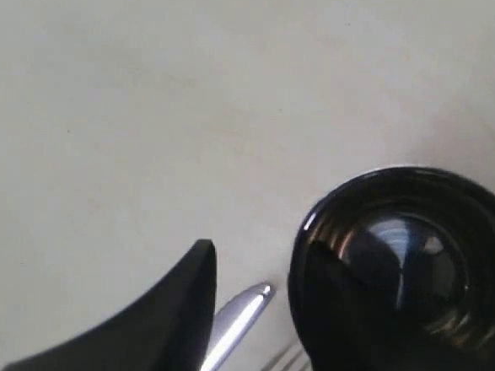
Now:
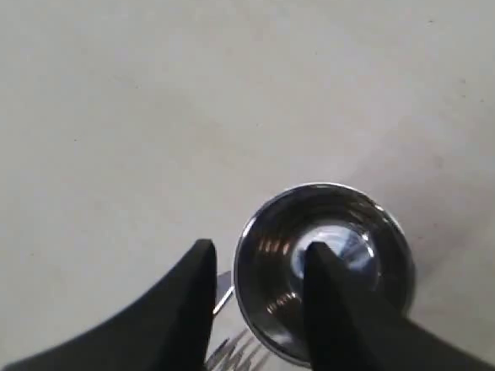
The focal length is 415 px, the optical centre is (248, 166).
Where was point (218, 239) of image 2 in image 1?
[241, 246]
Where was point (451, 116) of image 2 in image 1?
out of view
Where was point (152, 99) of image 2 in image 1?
[159, 80]
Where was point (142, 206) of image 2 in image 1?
[150, 206]
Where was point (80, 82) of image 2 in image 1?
[75, 61]
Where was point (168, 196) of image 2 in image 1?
[180, 194]
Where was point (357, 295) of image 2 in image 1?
on the gripper
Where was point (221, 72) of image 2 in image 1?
[241, 47]
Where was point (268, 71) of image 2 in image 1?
[299, 45]
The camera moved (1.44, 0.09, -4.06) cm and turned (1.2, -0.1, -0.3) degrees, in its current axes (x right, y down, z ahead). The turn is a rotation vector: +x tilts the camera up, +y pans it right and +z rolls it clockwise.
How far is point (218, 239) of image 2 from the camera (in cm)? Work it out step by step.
Same point in image 1: (241, 246)
Lens distortion: small
With the camera's turn undone = (241, 246) rotated by (-1.2, 0.1, 0.3) degrees = (241, 255)
Disparity in x = 241 - 218 = 23 px
Pixels from centre = 241 - 248 = -7 px
Depth = (focal length * move right - pixels from centre * move ahead) / disparity = (415 * 1.44 - (-7) * (-4.06)) / 23 = (597.6 - 28.42) / 23 = 569.18 / 23 = 24.7 cm
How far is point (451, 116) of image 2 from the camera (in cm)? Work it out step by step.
Same point in image 1: out of view, so can't triangulate
Depth ~ 22.3 cm
